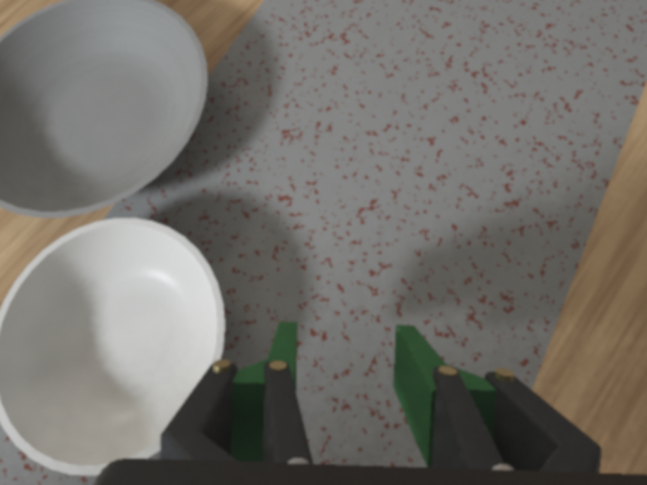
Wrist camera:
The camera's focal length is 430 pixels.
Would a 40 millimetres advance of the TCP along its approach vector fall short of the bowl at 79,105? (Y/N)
Y
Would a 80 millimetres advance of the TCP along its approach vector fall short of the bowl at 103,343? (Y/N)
N
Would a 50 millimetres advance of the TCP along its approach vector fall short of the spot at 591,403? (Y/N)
N
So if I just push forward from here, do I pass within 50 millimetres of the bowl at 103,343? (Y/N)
N
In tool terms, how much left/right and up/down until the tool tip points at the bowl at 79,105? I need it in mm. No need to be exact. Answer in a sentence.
Relative to where the gripper currently aims, the bowl at 79,105 lies 144 millimetres to the left and 101 millimetres up.
